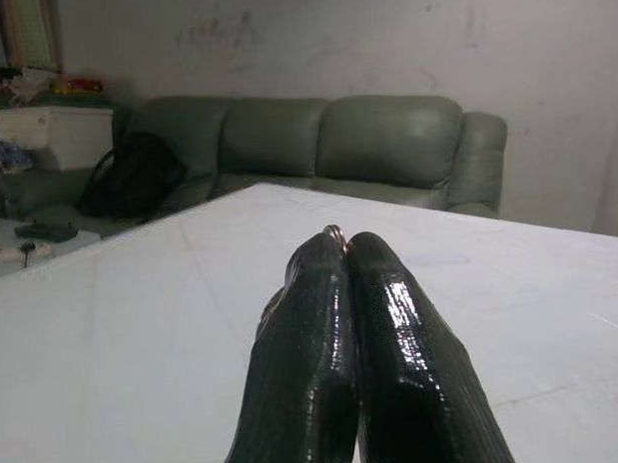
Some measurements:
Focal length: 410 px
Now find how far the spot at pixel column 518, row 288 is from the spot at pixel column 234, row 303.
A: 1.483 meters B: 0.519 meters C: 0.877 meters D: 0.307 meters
D
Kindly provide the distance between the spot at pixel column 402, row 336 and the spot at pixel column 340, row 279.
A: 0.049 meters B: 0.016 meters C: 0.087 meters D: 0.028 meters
B
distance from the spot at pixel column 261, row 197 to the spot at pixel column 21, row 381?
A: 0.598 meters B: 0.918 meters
A
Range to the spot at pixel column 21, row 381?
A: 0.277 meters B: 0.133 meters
A
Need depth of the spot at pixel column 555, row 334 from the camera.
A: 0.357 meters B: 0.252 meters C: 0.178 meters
A
